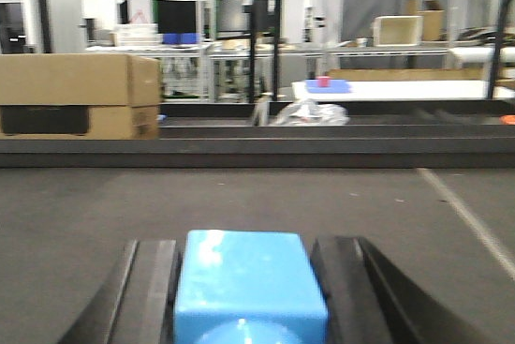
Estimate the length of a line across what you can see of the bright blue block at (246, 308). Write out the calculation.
Physical size ≈ 2.7 cm
Edge pixels: (174, 308), (327, 308)
Size in the image = 327 - 174 = 153 px
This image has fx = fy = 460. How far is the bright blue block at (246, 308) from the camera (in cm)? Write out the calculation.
Distance = focal length * physical size / size in the image = 460 * 2.7 / 153 = 8.1 cm
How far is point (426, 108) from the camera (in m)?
1.95
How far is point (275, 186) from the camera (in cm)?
102.9
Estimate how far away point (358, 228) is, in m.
0.84
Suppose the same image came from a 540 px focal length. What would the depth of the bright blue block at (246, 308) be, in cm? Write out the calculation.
Distance = focal length * physical size / size in the image = 540 * 2.7 / 153 = 9.5 cm
